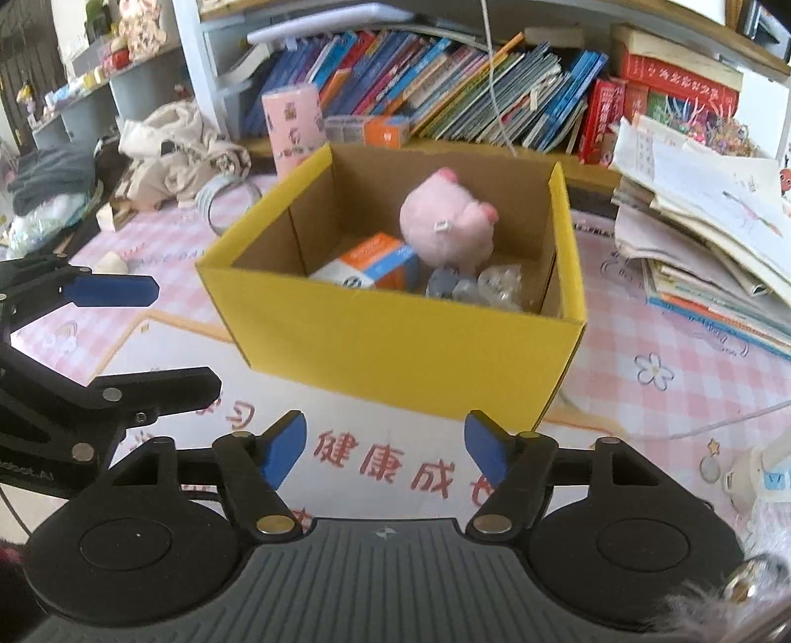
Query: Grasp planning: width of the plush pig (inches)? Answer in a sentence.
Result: I'd say 3.6 inches.
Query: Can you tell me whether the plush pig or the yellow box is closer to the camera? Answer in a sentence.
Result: I'd say the yellow box.
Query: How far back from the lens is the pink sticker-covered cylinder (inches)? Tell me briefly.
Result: Around 16.7 inches.
